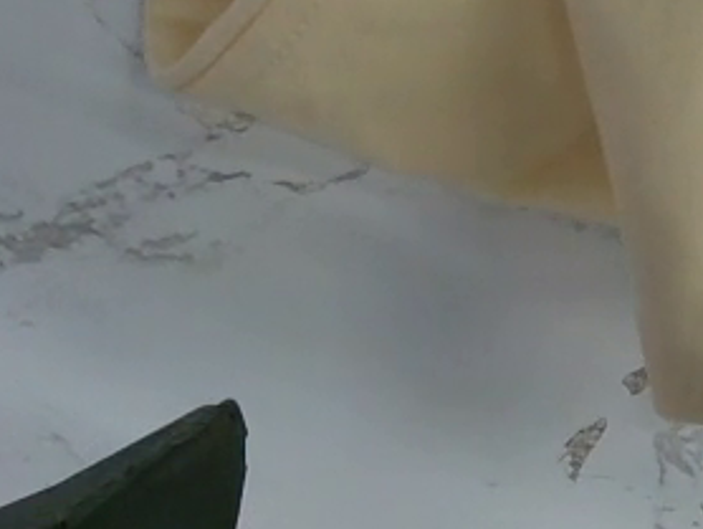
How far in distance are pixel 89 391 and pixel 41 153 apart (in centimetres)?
4.9

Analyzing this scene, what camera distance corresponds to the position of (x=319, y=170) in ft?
0.65

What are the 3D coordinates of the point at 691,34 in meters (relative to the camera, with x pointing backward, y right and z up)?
(-0.133, 0.047, 0.032)

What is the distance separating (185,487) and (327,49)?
77mm

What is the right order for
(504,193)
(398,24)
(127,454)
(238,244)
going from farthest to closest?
(238,244) > (504,193) > (398,24) > (127,454)

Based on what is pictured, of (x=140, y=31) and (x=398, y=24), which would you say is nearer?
(x=398, y=24)

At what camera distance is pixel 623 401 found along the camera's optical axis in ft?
0.69

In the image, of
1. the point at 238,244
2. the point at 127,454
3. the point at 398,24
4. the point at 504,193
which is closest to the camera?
the point at 127,454

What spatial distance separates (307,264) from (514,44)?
66 millimetres

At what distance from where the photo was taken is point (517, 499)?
0.22 meters

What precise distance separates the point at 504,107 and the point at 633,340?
0.07 m

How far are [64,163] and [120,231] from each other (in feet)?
0.05

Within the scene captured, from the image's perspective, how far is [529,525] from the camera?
0.22 m

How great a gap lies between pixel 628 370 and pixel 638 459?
0.074 feet

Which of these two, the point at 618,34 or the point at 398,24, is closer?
the point at 618,34

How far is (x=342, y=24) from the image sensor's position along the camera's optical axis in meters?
0.17

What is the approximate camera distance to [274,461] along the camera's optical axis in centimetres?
21.8

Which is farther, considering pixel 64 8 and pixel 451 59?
pixel 64 8

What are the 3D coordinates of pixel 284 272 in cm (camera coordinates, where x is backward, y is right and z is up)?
(-20.4, -1.3, -0.2)

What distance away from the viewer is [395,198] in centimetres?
19.9

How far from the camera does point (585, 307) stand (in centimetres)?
20.5

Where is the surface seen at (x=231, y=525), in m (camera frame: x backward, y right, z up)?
(-0.148, -0.017, -0.038)

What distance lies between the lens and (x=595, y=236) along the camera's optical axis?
199 mm
